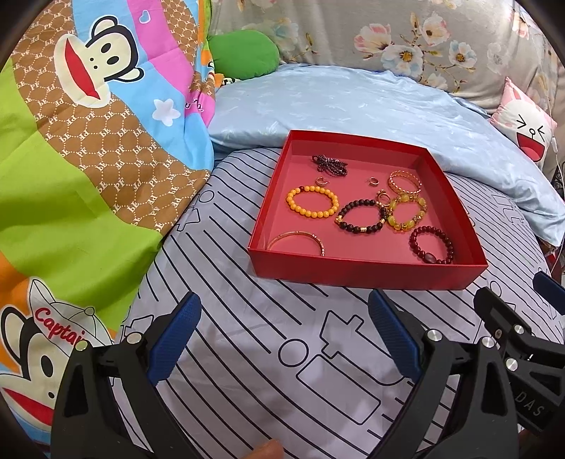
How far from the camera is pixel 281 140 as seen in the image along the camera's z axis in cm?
36.5

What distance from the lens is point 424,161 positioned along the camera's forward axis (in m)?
0.301

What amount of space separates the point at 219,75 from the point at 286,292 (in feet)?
2.635

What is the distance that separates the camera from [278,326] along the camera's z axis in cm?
18.2

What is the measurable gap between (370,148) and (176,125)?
1.125 feet

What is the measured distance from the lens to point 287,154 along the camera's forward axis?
318 mm

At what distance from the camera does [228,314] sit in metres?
0.190

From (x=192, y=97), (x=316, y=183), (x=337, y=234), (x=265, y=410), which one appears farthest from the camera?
(x=192, y=97)

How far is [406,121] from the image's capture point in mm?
406

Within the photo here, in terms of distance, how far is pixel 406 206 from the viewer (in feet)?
0.889

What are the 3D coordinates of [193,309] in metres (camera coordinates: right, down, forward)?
(-0.045, 0.040, 0.097)

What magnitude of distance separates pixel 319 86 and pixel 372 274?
0.644 metres

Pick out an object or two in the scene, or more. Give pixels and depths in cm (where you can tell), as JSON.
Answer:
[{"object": "dark bead necklace", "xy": [328, 164]}, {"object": "dark red bracelet", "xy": [433, 245]}, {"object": "red tray", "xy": [367, 274], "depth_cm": 17.7}, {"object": "yellow stone bracelet", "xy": [406, 211]}, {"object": "orange bead bracelet", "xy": [313, 206]}, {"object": "light blue pillow", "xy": [353, 102], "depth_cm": 47.0}]

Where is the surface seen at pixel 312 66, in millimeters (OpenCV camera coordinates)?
(140, -765, 804)

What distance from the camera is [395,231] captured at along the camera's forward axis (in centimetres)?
24.3

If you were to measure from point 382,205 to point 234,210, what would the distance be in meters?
0.199

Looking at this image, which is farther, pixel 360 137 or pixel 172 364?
pixel 360 137

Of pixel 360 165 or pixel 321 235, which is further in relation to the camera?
pixel 360 165
